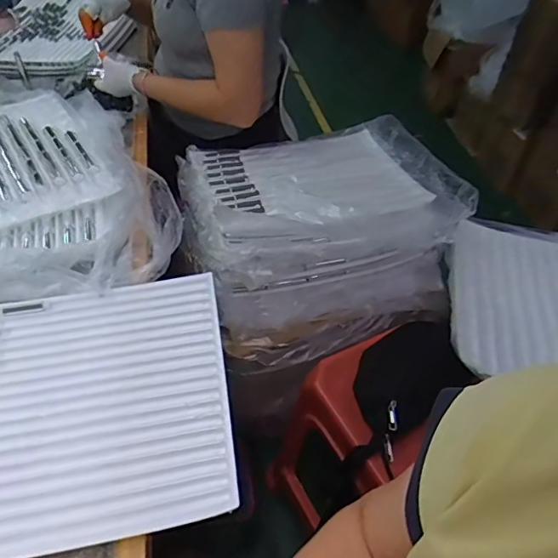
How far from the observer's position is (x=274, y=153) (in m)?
1.045

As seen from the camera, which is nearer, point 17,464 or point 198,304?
point 17,464

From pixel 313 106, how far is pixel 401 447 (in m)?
2.386

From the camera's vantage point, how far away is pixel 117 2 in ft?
3.422

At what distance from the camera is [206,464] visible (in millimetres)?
478

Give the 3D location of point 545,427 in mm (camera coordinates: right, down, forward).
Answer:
(124, 69, 219)

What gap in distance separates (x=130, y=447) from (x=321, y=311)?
0.495 m

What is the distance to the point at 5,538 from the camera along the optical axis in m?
0.428

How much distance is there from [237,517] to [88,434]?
2.068 ft

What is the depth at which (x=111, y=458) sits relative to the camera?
0.491 meters

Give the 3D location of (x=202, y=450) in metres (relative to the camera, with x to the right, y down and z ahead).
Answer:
(-0.080, 0.178, 0.491)

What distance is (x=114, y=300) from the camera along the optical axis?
0.636 m

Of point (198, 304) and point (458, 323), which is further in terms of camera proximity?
point (458, 323)

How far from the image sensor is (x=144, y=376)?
22.09 inches

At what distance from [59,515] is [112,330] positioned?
22.5 centimetres

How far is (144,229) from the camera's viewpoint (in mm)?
732

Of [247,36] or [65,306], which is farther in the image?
[247,36]

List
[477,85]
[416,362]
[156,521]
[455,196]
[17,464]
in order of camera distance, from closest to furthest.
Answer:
[156,521] < [17,464] < [416,362] < [455,196] < [477,85]

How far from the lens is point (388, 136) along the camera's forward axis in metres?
1.090

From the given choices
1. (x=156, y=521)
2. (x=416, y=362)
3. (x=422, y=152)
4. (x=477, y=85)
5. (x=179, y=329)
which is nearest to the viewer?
(x=156, y=521)

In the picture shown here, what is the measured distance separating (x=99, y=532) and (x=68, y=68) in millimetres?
1132

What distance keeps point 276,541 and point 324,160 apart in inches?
33.55

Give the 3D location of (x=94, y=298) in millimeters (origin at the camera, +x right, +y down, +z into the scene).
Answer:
(-247, 27, 633)
